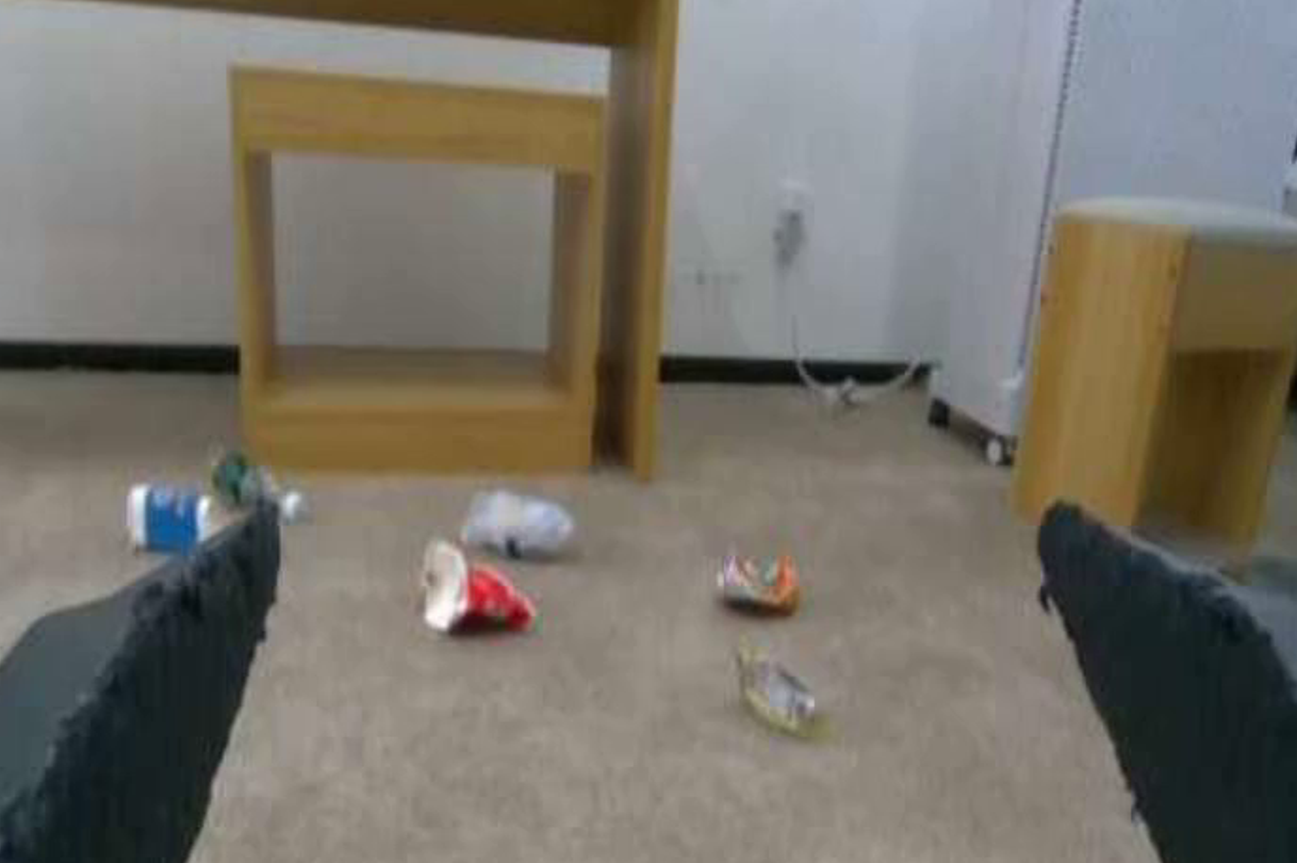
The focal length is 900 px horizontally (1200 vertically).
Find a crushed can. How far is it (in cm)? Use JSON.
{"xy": [758, 583], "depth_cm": 113.9}
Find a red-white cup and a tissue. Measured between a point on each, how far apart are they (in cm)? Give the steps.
Red-white cup: pixel (472, 588), depth ≈ 103.7 cm
Tissue: pixel (513, 522), depth ≈ 122.4 cm
Difference in the image plane ≈ 6.8 cm
Depth difference = 122.4 − 103.7 = 18.7 cm
Total distance = √(difference in the image plane² + depth difference²) = √(6.8² + 18.7²) = 19.9 cm
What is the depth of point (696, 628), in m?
1.118
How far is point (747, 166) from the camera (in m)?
2.120
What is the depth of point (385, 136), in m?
1.384
